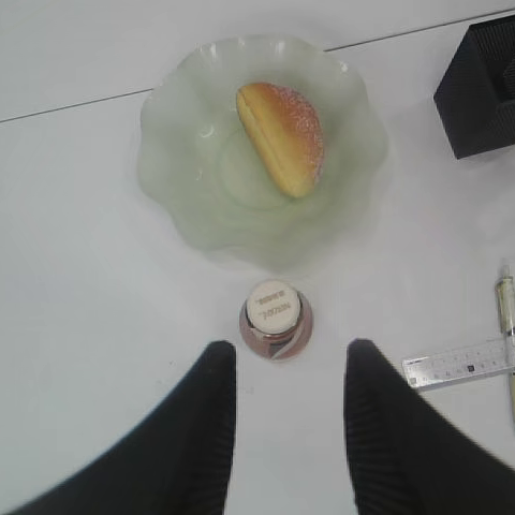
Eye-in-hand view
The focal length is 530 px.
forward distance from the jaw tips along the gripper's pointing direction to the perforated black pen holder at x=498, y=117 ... 337 mm
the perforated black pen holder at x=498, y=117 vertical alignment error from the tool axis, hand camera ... Up by 10 mm
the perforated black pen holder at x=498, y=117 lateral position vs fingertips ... Right by 171 mm
